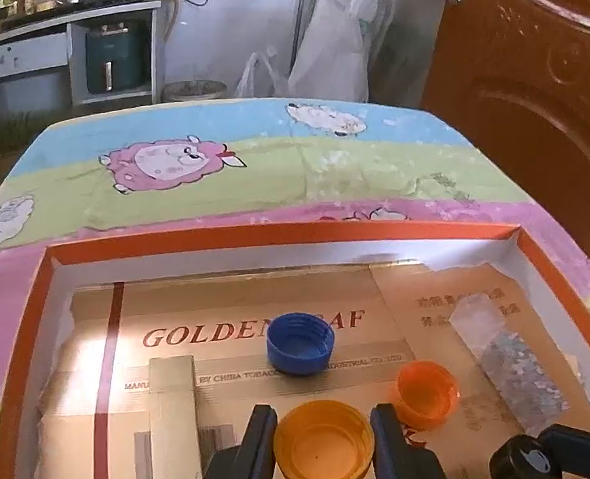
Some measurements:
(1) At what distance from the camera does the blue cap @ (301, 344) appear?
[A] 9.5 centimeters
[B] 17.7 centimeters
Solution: B
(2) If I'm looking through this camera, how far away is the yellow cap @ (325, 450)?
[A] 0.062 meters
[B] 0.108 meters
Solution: B
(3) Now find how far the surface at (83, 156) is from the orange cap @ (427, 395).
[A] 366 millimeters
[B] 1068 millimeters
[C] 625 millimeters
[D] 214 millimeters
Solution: A
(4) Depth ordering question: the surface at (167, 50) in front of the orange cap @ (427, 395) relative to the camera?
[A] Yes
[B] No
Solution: B
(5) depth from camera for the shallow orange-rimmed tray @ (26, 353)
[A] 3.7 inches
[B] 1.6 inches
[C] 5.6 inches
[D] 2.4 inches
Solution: C
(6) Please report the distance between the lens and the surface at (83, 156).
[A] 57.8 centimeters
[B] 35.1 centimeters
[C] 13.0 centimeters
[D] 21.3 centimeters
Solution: B
